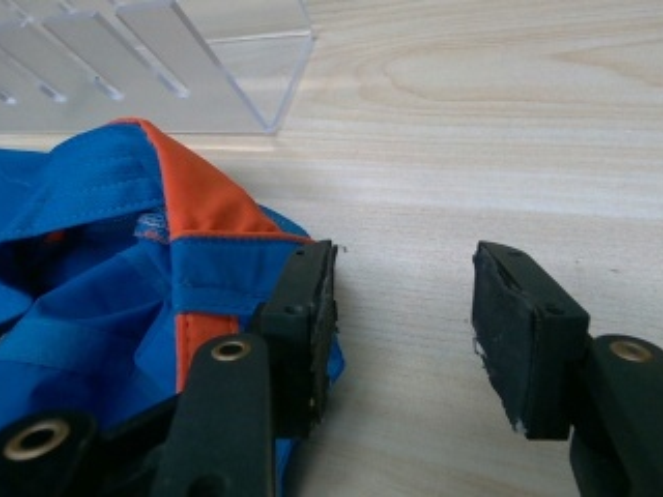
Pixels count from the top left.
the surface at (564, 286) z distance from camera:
12.9 centimeters
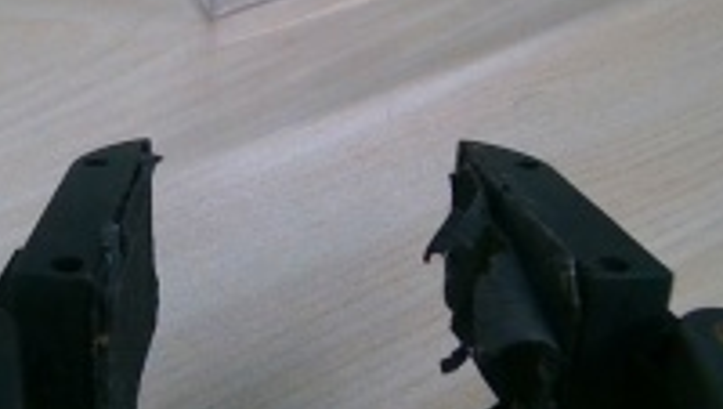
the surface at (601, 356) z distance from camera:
7.9 centimeters
